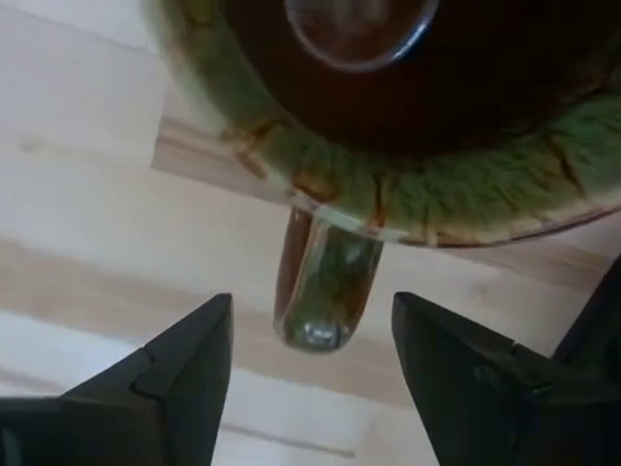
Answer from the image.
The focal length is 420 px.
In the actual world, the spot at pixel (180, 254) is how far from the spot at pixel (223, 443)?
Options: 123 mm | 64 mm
123 mm

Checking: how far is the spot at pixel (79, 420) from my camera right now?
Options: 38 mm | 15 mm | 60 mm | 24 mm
38 mm

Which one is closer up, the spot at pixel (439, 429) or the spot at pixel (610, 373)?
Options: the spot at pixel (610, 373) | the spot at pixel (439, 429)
the spot at pixel (439, 429)

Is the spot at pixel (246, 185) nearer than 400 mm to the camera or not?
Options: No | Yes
Yes

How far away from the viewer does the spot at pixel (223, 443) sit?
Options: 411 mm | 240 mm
240 mm

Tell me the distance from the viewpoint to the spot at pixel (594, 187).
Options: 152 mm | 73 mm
73 mm

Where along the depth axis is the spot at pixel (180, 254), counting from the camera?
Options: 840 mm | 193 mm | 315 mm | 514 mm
193 mm

